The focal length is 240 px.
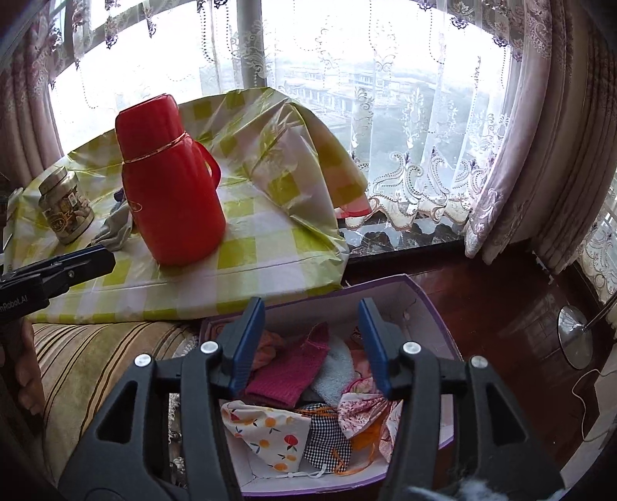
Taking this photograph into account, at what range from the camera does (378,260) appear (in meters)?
1.158

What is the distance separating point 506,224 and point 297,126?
96.4 cm

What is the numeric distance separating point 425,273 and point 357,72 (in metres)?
0.938

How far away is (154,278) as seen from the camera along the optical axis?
29.2 cm

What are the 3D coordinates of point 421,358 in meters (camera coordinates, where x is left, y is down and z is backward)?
(-0.037, 0.040, -0.067)

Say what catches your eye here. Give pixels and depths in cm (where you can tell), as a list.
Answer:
- purple box (424,304): 29.9 cm
- lace curtains (405,127)

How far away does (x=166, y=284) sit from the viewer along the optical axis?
28.6cm

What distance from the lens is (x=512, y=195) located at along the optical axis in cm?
69.4

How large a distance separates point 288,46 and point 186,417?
821mm

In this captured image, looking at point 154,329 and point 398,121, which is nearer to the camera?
point 154,329

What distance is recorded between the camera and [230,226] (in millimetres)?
373

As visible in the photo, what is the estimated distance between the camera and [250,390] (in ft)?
0.840

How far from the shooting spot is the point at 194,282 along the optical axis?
11.38 inches

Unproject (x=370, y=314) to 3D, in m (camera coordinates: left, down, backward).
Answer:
(-0.026, 0.033, -0.100)

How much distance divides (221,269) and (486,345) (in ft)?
3.609

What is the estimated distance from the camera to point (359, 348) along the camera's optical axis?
0.336m

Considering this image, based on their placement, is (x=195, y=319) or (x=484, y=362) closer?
(x=484, y=362)

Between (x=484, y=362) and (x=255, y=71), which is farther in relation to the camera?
(x=255, y=71)
